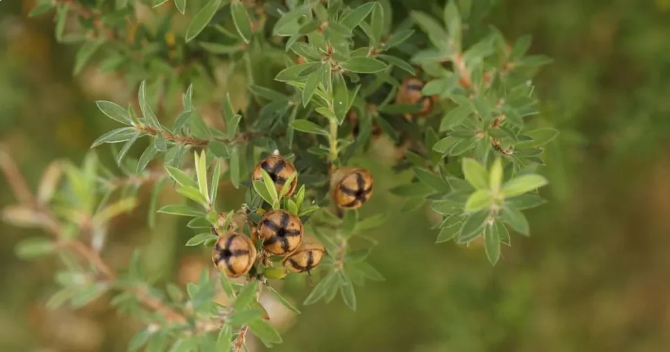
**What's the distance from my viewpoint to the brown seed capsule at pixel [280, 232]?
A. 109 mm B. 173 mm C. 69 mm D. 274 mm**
B. 173 mm

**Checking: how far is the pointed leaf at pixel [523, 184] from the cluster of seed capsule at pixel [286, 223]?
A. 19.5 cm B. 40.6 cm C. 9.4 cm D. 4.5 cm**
D. 4.5 cm

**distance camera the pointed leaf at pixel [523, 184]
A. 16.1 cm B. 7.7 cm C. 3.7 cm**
A. 16.1 cm

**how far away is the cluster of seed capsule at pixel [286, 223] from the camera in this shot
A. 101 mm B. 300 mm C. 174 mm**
C. 174 mm

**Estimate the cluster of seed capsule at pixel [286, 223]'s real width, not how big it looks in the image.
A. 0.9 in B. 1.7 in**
A. 0.9 in

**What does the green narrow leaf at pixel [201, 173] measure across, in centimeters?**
0.2 cm

